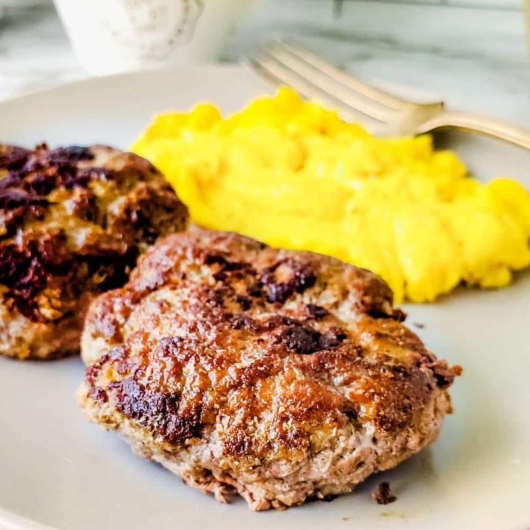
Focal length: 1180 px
Guess the length of the sausage patty at 258,371.
(a) 173 millimetres (b) 112 millimetres (c) 73 millimetres (d) 48 millimetres
(c) 73 millimetres
Say which is more distant from the camera: the sausage patty at 258,371 or the fork tine at 307,88.
(a) the sausage patty (b) the fork tine
(b) the fork tine
